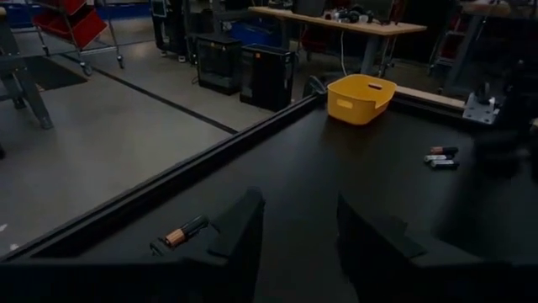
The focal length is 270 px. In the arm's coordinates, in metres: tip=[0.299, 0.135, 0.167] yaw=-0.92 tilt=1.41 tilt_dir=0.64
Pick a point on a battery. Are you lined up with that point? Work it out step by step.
Battery: at (440, 164)
Going straight down, the gripper lands: below the picture
Gap right in the picture ~ 0.270 m
Gap up in the picture ~ 0.282 m
Picture right, in the arm's axes = (cos(yaw), sin(yaw)) = (cos(-0.92), sin(-0.92)) = (0.606, -0.796)
Picture up, in the arm's axes = (-sin(yaw), cos(yaw)) = (0.796, 0.606)
Move = gap right * picture right + gap up * picture up = 0.270 * (0.606, -0.796) + 0.282 * (0.796, 0.606) = (0.388, -0.044) m
Target = tip + move = (0.299, 0.135) + (0.388, -0.044) = (0.687, 0.091) m
Distance to move = sqrt(0.388**2 + (-0.044)**2) = 0.390 m
Lined up (within 0.02 m)? 0.390 >= 0.02, so no
